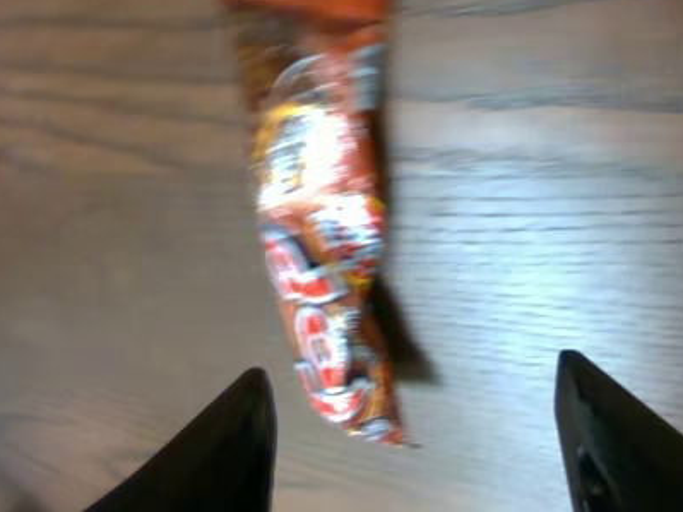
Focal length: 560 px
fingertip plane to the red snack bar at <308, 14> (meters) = 0.084
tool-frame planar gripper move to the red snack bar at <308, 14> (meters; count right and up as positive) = [-0.024, +0.055]
